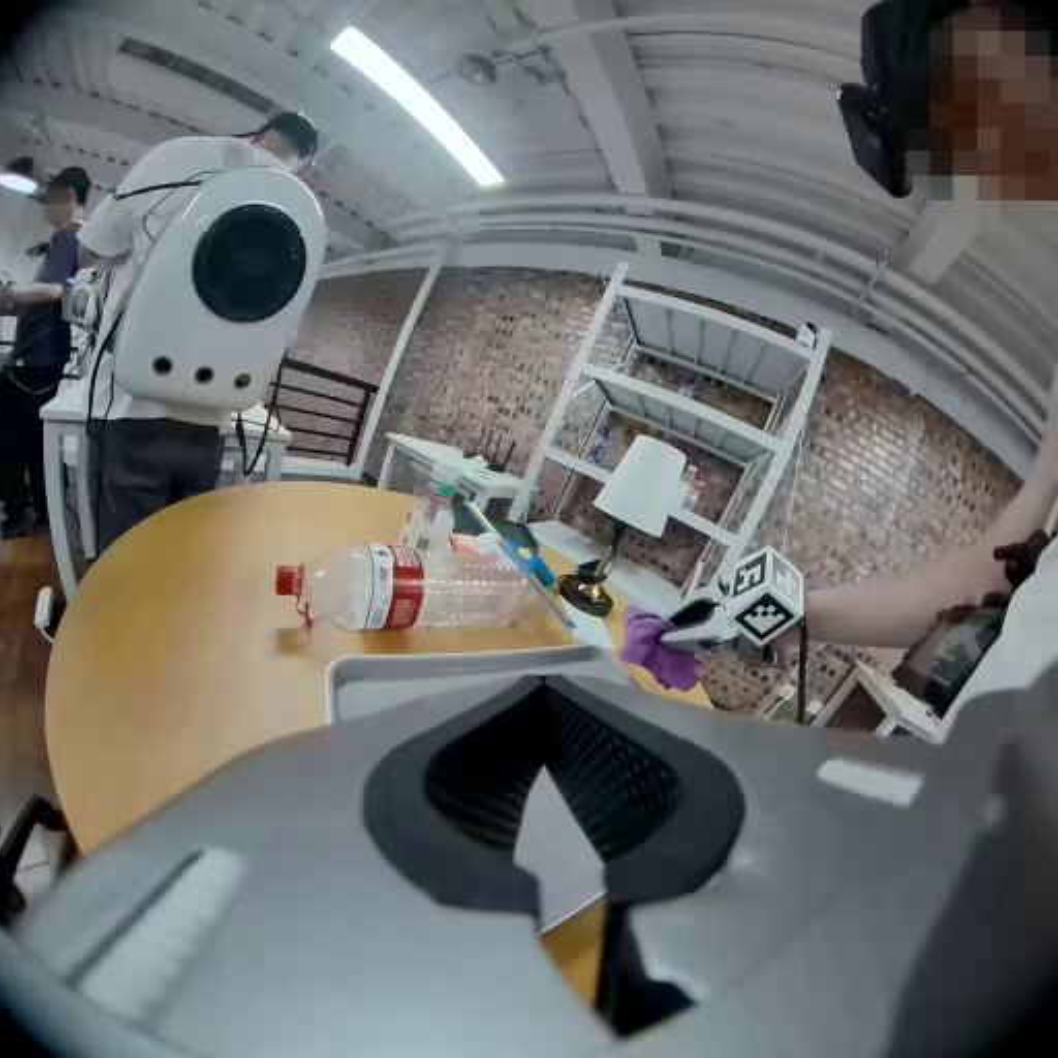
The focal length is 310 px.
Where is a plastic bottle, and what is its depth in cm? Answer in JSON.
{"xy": [360, 585], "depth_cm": 30.7}
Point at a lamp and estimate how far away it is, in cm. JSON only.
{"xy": [641, 494], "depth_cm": 59.0}
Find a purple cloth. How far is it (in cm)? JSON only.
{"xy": [674, 666], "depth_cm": 41.0}
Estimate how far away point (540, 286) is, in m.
2.094
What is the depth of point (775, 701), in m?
1.471
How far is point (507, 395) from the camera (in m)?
2.260
